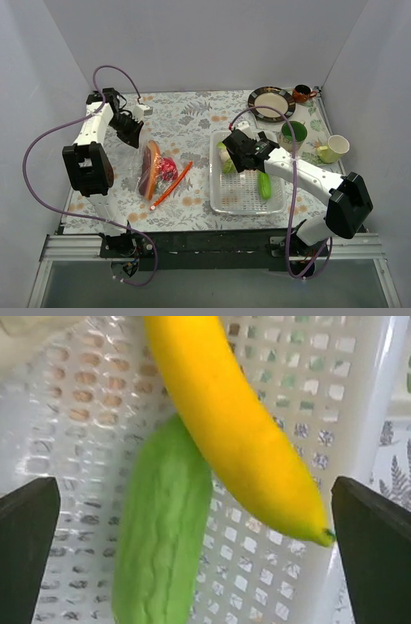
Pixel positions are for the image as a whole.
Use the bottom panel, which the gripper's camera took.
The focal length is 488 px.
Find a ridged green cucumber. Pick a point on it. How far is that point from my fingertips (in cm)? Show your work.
Where the fingertips would meet: pixel (194, 490), depth ≈ 14.9 cm
Ridged green cucumber: pixel (157, 552), depth ≈ 23.7 cm
Forward = object depth - fingertip depth = 23.7 - 14.9 = 8.8 cm
Right of the fingertips ≈ -1.8 cm
Down from the fingertips ≈ 4.2 cm
Distance = sqrt(forward^2 + right^2 + down^2) = sqrt(8.8^2 + (-1.8)^2 + 4.2^2) = 9.9 cm
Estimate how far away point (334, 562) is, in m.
0.206
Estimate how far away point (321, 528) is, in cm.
19.3
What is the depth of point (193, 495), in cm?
24.5
